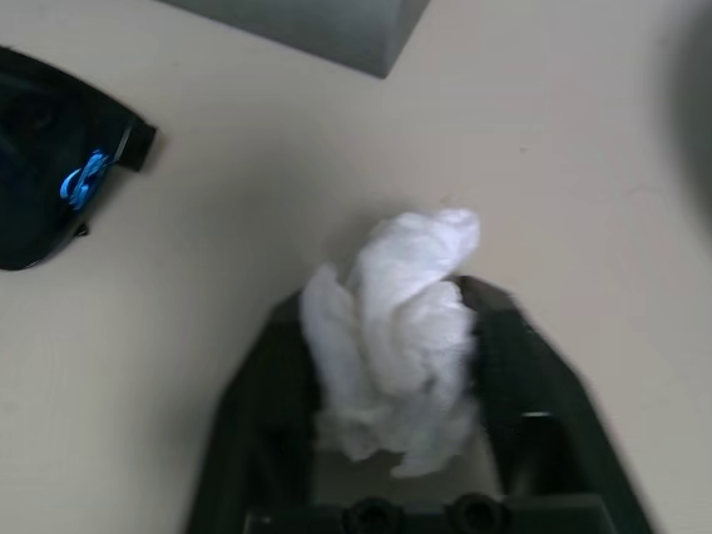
Point (394, 211) and the paper wad located at (391, 331) differ in depth, and the closer of them is the paper wad located at (391, 331).
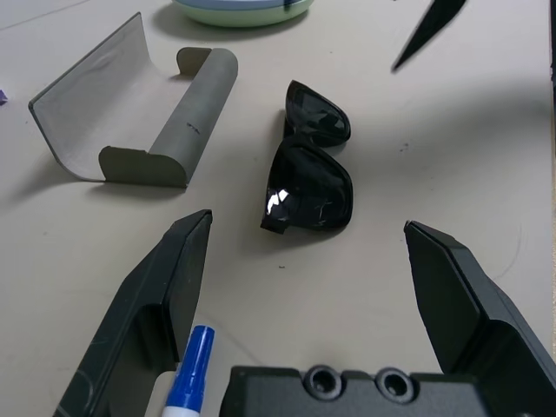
Point (338, 288) and point (309, 118) differ in depth, and the closer of them is point (338, 288).
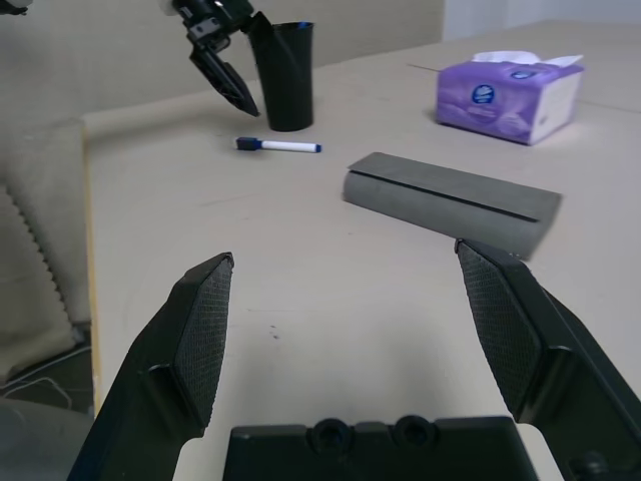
Point (81, 303) and point (18, 106) differ in depth, and the closer of them is point (18, 106).
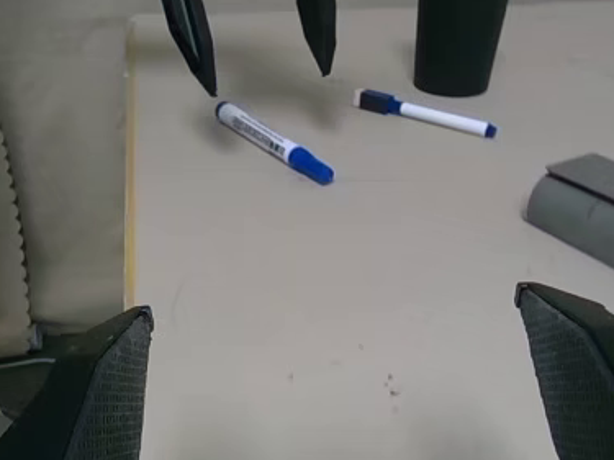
The black cup located at (467, 7) and point (413, 298) differ in depth, and the closer of them is point (413, 298).
